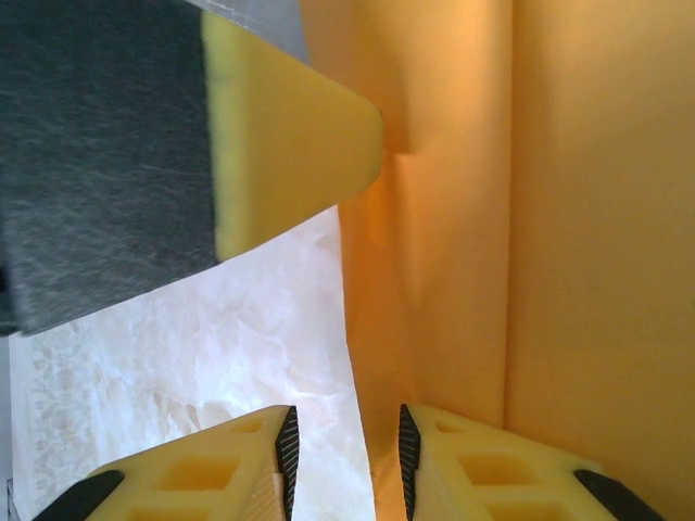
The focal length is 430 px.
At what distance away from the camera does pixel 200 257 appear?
6.5cm

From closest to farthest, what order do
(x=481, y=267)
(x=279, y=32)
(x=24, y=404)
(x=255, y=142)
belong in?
(x=255, y=142)
(x=481, y=267)
(x=279, y=32)
(x=24, y=404)

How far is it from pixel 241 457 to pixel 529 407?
0.053 metres

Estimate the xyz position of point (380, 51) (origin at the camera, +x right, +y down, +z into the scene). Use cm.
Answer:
(0.8, -5.0, 10.0)

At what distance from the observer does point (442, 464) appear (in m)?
0.066

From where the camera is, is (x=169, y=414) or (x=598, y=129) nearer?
(x=598, y=129)

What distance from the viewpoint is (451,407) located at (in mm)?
91

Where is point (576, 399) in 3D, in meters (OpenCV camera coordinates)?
(0.040, 0.024, 0.075)

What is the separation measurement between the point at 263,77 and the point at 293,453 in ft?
0.254

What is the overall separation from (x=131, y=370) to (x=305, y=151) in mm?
205

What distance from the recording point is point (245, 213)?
0.066 meters

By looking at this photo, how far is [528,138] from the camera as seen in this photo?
78 mm

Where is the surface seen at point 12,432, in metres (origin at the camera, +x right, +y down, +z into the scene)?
(-0.434, 0.217, 0.547)

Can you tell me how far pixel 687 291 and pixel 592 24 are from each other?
1.80 inches

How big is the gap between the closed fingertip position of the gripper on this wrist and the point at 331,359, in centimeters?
2.7

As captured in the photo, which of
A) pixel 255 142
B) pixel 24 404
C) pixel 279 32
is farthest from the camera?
pixel 24 404

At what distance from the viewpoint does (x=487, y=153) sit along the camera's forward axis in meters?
0.082

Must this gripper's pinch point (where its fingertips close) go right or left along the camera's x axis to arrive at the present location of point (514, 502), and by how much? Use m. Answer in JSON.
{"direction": "right", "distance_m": 0.022}

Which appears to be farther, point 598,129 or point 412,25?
point 412,25

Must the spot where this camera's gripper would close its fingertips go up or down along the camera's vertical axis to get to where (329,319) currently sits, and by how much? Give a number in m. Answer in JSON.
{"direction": "up", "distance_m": 0.020}

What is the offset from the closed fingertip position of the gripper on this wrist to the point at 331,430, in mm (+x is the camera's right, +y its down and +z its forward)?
(-5, 11, 26)

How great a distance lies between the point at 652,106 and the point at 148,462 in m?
0.097

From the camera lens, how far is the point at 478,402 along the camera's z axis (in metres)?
0.086

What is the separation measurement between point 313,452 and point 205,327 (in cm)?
7.0

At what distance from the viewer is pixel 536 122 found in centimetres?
7.7

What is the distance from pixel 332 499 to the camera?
0.120 meters

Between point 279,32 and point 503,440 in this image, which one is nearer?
point 503,440
